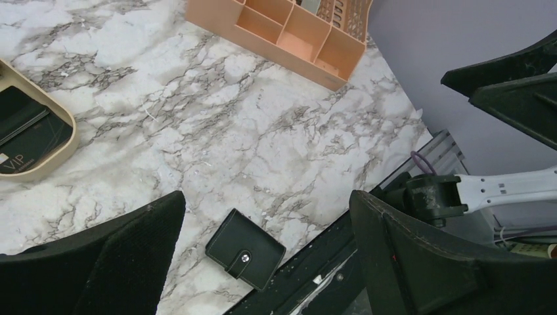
the card holder at (244, 249) observed depth (cm): 41
the card holder at (244, 249) lateral offset from jaws (cm; use signs: + is left): +4
